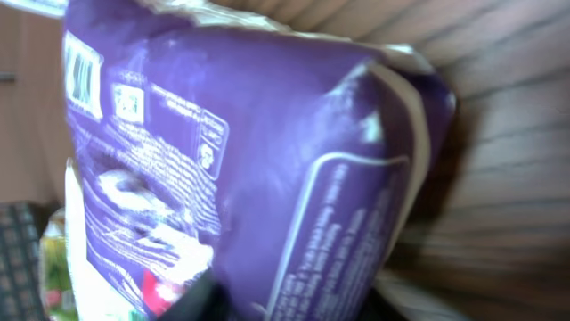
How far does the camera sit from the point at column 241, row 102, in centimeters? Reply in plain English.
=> The point at column 241, row 102 has a depth from the camera of 7.1 cm.
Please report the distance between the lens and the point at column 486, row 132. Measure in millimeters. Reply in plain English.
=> The z-distance from the camera to the point at column 486, row 132 is 72 mm.
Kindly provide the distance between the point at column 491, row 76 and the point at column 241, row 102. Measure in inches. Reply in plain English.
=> distance from the point at column 491, row 76 to the point at column 241, row 102 is roughly 2.4 in
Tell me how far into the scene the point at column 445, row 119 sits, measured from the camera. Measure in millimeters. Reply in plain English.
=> Looking through the camera, the point at column 445, row 119 is about 73 mm away.
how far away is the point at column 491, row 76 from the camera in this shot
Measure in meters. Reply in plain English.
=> The range from the camera to the point at column 491, row 76 is 0.069 m.
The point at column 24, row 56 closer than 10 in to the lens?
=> Nope
